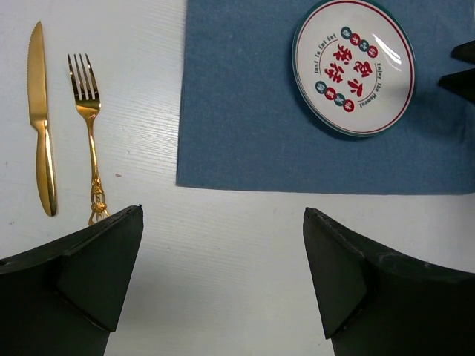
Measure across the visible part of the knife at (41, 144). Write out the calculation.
True size ≈ 20.4 cm
Edge pixels: (32, 32), (48, 214)
Apparent size = √((48 − 32)² + (214 − 32)²) = 183 px
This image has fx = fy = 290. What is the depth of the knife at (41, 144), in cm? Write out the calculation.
Distance = focal length × true size / apparent size = 290 × 20.4 / 183 = 32.3 cm
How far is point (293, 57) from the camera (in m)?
0.375
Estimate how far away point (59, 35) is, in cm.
33.0
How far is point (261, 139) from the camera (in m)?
0.382
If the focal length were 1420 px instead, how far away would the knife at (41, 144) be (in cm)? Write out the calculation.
Distance = focal length × true size / apparent size = 1420 × 20.4 / 183 = 158.3 cm
